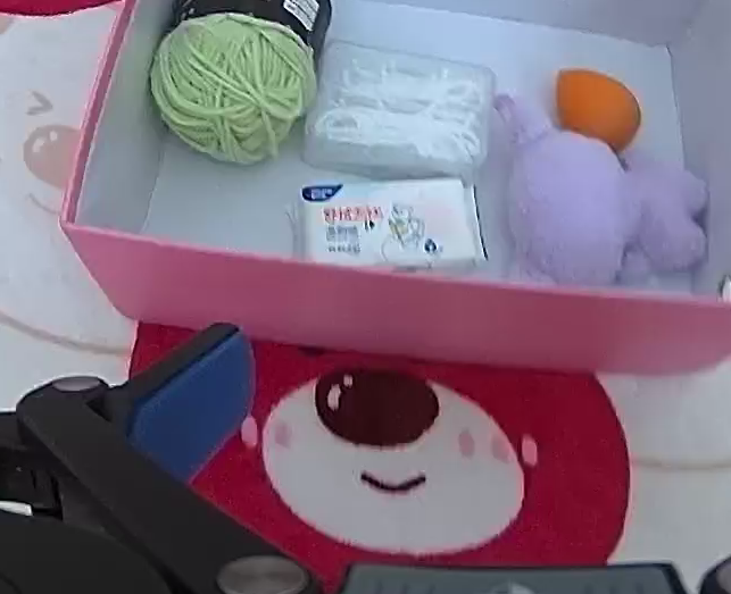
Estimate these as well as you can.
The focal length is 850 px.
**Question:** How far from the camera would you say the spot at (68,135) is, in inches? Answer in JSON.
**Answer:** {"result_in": 16.4}

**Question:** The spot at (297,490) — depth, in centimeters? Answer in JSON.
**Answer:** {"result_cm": 36.5}

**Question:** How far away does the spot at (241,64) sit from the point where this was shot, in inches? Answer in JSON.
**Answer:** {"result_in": 14.0}

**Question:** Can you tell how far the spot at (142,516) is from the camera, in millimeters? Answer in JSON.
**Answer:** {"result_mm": 76}

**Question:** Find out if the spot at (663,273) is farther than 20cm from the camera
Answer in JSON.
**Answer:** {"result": true}

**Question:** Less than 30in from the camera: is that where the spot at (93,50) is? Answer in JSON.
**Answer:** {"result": true}

